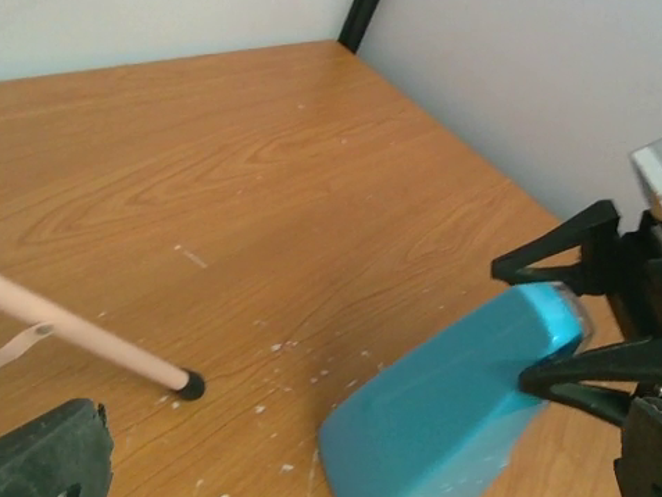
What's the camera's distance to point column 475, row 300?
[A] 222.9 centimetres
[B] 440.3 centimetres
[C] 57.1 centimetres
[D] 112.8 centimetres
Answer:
C
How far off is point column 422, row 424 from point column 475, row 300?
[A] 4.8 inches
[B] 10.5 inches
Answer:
B
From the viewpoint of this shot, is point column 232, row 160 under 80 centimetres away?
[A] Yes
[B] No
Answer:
A
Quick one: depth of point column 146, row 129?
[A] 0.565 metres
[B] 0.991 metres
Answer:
A
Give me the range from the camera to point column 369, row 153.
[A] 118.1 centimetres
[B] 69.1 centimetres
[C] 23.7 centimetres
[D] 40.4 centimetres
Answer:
B
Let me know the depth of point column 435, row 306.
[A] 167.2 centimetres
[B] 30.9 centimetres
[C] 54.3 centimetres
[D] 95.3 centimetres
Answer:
C
